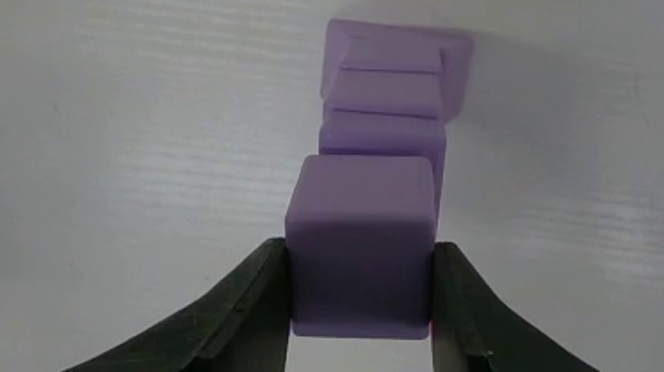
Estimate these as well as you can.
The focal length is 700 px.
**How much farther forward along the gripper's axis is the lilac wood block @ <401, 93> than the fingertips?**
5.0 cm.

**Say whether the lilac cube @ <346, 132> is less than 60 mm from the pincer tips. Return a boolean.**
True

